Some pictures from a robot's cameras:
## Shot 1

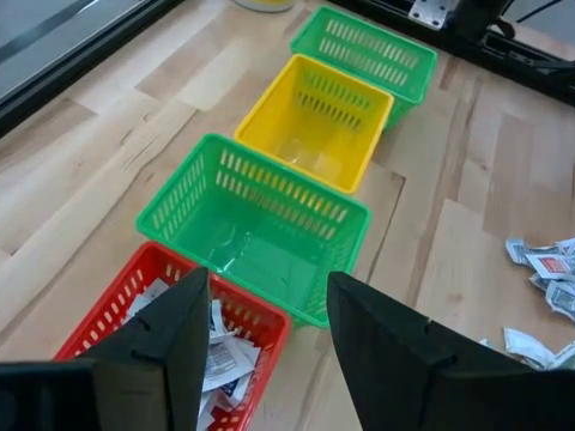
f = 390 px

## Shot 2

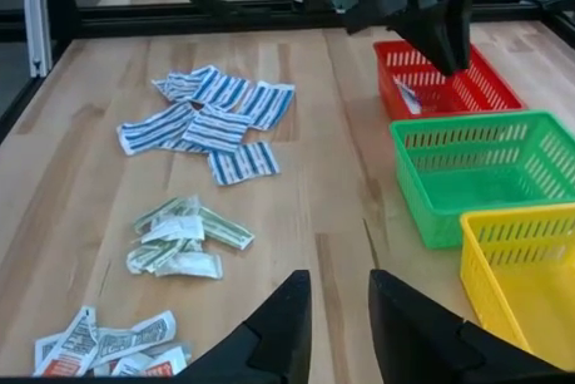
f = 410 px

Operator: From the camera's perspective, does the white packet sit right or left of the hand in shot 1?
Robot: Right.
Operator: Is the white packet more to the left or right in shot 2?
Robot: Left.
